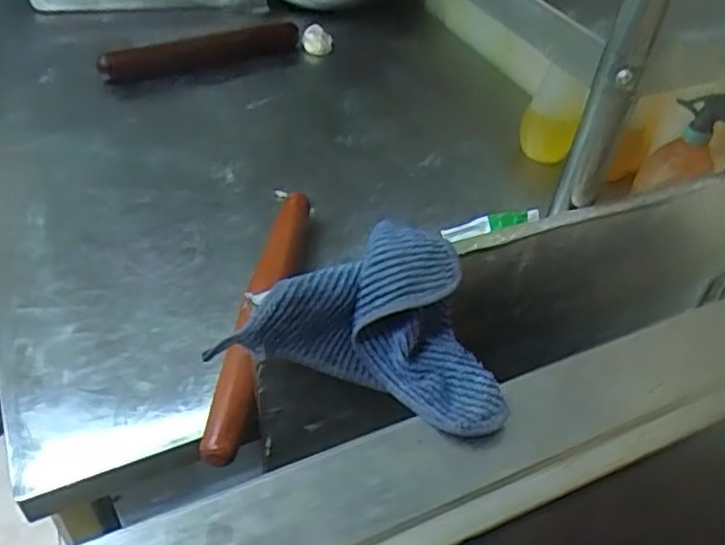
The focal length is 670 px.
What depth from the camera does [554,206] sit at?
0.608 m

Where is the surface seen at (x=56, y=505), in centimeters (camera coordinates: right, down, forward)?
(-25.7, 19.6, 56.3)

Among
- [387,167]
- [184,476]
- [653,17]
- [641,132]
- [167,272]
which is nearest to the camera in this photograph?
[653,17]

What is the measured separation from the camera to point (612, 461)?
0.502 meters

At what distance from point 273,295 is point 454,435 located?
0.173 m

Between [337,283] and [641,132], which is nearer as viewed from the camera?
[337,283]

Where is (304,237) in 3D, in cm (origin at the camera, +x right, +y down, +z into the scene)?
(-6.9, -4.1, 79.3)

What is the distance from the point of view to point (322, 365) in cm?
53.8

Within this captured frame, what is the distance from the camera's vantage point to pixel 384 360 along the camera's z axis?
21.54 inches

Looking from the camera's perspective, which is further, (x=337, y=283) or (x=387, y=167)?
(x=387, y=167)

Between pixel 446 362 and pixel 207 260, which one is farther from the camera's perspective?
pixel 207 260

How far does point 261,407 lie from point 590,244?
0.325 m

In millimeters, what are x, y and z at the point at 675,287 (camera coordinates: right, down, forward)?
(343, 17, 734)

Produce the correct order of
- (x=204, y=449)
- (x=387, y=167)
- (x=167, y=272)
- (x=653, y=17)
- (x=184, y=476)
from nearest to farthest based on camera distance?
(x=653, y=17) < (x=204, y=449) < (x=184, y=476) < (x=167, y=272) < (x=387, y=167)

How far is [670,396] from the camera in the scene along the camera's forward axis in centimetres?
54.5

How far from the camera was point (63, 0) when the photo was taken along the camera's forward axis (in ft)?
4.365

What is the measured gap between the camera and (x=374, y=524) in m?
0.458

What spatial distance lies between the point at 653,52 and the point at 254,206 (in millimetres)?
469

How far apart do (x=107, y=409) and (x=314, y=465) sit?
0.223m

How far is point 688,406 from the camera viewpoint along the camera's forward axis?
1.771 feet

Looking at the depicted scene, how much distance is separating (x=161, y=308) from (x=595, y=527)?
0.450 meters

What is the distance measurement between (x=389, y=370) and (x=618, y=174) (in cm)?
49.4

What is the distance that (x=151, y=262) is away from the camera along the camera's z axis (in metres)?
0.736
